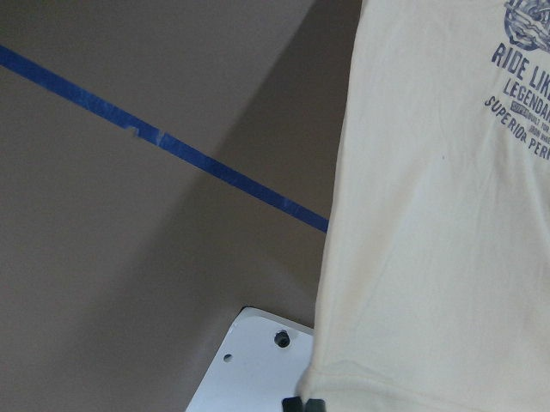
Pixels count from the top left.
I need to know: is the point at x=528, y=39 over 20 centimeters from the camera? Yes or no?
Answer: Yes.
